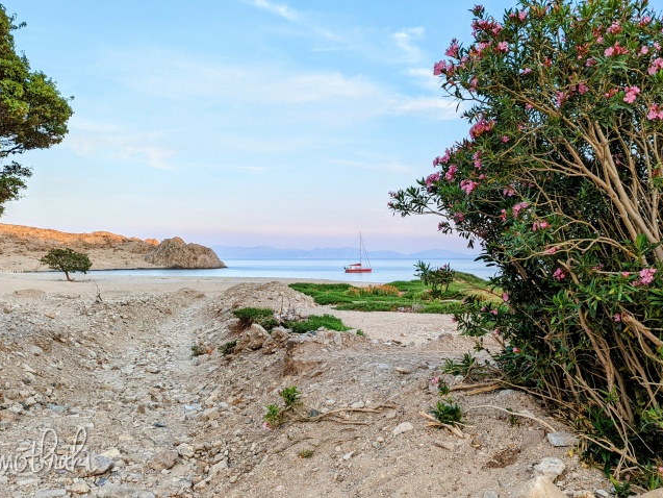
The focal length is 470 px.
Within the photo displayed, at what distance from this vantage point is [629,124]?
13.1 ft

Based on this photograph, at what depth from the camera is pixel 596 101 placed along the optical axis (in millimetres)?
3783

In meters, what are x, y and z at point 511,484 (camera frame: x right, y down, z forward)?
(1.46, 1.91, 3.83)

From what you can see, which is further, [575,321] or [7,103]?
[7,103]

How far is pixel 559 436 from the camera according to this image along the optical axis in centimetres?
427

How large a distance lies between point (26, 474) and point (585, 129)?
6.78m

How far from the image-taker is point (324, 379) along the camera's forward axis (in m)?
7.16

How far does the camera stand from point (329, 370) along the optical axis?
7473 millimetres

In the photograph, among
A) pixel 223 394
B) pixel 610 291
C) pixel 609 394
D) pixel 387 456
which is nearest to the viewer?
pixel 610 291

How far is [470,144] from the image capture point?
4.56 metres

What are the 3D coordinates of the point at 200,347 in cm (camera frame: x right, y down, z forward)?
(-341, 256, 1225)

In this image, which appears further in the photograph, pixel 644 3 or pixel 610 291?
pixel 644 3

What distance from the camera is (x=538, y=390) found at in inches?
195

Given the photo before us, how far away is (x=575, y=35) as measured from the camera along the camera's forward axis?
149 inches

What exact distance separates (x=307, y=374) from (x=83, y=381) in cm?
487

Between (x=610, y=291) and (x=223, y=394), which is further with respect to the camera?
(x=223, y=394)

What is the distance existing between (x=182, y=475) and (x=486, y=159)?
16.0ft

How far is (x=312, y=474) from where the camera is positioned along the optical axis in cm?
486

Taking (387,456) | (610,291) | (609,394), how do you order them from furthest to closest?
(387,456) > (609,394) > (610,291)

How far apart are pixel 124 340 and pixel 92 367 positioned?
3190mm

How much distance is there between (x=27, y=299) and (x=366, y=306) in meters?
14.0

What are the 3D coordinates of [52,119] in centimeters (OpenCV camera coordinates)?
(-586, -272, 989)

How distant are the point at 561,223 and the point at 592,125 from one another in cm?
84
